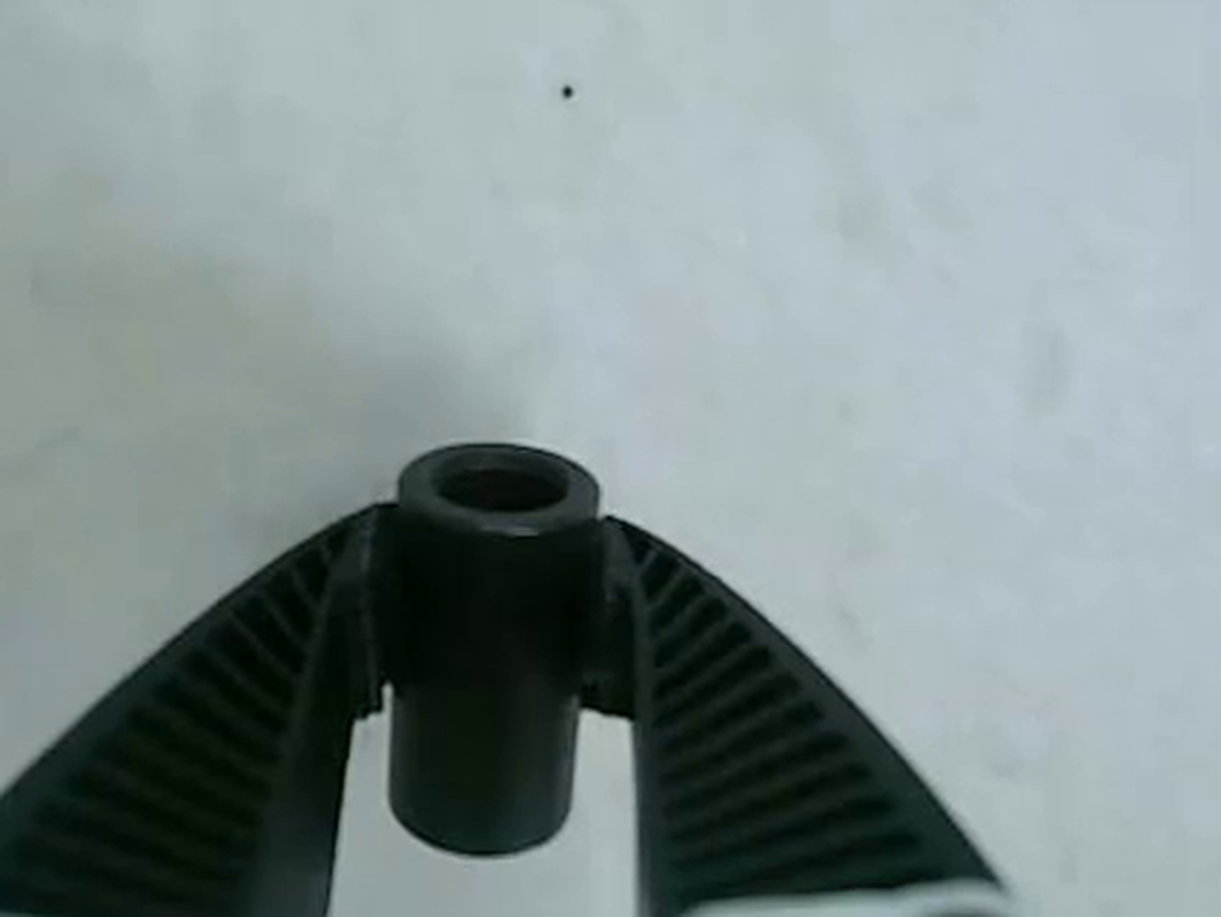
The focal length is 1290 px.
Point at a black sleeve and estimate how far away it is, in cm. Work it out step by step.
Position in the image: (497, 669)
Edges: (510, 445), (510, 855)
Size in pixels = 855 − 445 = 410 px
Actual size ≈ 4.0 cm
Distance from the camera = focal length × actual size / size in pixels = 1290 × 4.0 / 410 = 12.6 cm
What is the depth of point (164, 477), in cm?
13.8
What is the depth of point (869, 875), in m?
0.083
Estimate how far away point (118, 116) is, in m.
0.129
